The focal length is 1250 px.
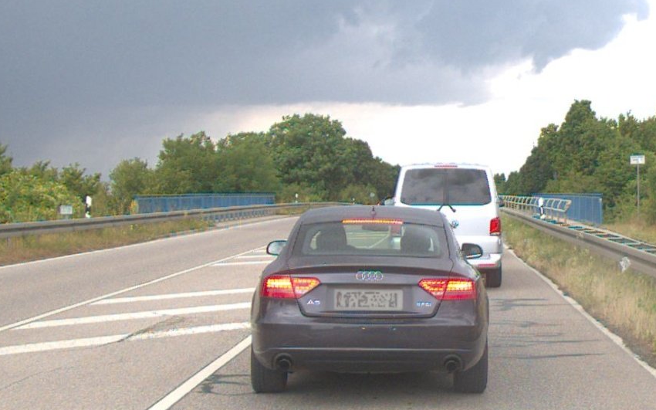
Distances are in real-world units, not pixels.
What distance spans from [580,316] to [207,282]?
8.20 metres

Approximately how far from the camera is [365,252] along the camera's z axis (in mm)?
9369

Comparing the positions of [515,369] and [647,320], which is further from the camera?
[647,320]

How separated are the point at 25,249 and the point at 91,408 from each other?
2060 cm

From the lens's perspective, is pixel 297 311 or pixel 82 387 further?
pixel 82 387

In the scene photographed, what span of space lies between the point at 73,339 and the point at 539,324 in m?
5.30

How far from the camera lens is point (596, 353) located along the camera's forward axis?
39.9 feet

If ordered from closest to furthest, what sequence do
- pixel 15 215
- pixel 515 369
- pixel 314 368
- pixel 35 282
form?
pixel 314 368, pixel 515 369, pixel 35 282, pixel 15 215

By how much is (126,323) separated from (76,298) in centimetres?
361

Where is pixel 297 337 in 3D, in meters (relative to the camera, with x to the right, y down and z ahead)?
(-0.20, 0.88, 8.78)

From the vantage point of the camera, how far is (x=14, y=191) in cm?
3925

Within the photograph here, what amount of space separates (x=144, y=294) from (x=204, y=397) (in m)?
9.96

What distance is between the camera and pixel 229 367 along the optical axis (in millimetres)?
11177

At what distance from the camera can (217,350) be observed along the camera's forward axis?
490 inches

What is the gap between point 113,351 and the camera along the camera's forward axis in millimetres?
12377

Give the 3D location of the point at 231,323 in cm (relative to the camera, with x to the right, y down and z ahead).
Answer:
(-114, 133, 1503)

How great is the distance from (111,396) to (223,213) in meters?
46.4

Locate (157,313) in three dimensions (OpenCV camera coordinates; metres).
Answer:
(-2.15, 1.32, 16.17)

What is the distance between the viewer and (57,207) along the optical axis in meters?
38.2

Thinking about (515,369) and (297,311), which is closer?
(297,311)

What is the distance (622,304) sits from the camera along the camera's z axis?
1535 cm

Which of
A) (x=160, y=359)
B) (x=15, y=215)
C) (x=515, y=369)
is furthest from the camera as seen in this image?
(x=15, y=215)

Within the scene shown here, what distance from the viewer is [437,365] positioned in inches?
346
